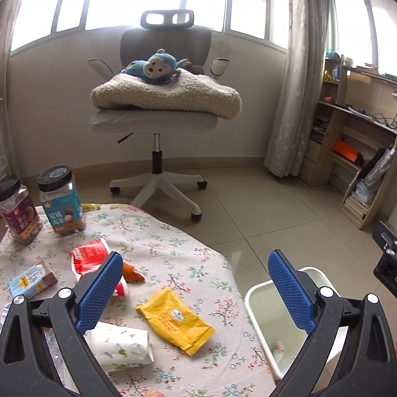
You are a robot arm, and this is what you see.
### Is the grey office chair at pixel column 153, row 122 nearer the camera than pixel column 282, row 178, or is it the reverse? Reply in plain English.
The grey office chair at pixel column 153, row 122, it seems.

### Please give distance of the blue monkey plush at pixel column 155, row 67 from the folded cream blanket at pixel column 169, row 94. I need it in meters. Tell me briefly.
Roughly 0.137 metres.

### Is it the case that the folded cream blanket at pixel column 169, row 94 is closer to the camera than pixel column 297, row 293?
No.

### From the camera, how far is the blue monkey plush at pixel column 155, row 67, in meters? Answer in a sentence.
Its depth is about 0.534 metres.

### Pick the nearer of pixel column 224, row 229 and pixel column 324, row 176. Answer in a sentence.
Pixel column 224, row 229 is nearer the lens.

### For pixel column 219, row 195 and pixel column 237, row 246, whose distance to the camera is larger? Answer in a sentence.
Pixel column 219, row 195 is the farther one.

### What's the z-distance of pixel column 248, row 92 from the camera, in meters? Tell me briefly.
Close to 1.230 metres.

